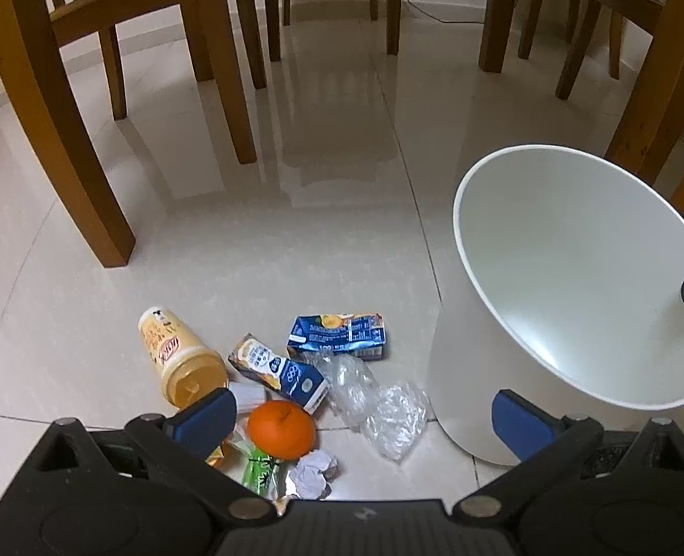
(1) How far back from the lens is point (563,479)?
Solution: about 0.063 meters
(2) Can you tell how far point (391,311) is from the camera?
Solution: about 0.506 meters
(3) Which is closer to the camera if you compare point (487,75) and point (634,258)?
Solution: point (634,258)
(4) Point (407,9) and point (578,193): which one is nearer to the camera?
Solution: point (578,193)
